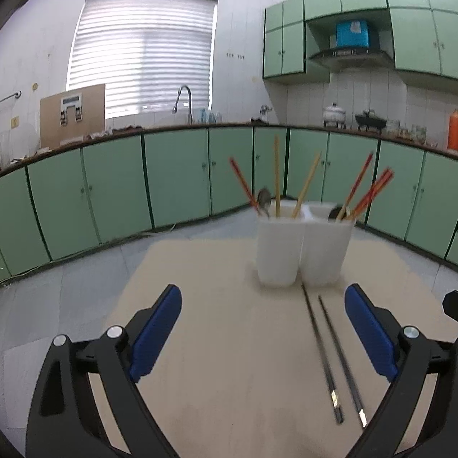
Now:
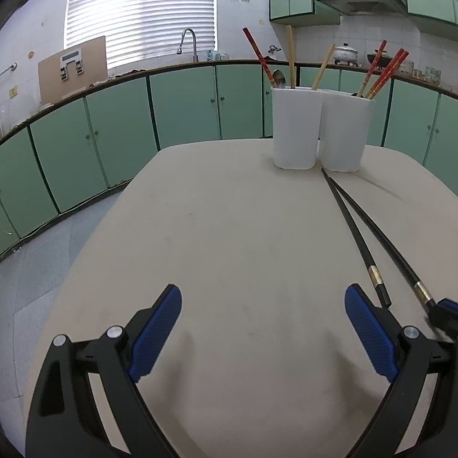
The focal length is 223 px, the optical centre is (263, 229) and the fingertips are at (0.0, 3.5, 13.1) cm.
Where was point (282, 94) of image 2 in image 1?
[266, 226]
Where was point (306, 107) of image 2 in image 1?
[288, 237]
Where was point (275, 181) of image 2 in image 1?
[257, 301]
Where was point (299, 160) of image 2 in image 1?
[281, 278]
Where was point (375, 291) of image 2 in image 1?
[334, 412]
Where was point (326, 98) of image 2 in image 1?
[306, 228]
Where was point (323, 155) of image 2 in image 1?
[304, 268]
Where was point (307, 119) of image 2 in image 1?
[289, 246]
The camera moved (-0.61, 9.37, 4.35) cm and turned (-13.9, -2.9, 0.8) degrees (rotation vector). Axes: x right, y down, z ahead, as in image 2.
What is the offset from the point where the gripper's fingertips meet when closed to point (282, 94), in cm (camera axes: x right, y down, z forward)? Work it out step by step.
In image 1: (266, 226)
Lens distortion: too large to triangulate
Depth by eye ~ 25.0 cm
Right of the camera ~ 2.5 cm
Down from the camera ~ -17.5 cm
Offset = (right, down, depth) - fingertips = (2.5, -17.5, 25.0) - (0.0, 3.5, 13.1) = (2.5, -21.0, 11.9) cm
Between the fingers? no
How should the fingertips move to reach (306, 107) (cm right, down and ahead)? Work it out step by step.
In image 1: (288, 237)
Lens distortion: too large to triangulate
Depth by eye ~ 26.1 cm
Right of the camera ~ 5.8 cm
Down from the camera ~ -16.3 cm
Offset = (right, down, depth) - fingertips = (5.8, -16.3, 26.1) - (0.0, 3.5, 13.1) = (5.8, -19.8, 13.0) cm
Between the fingers? no
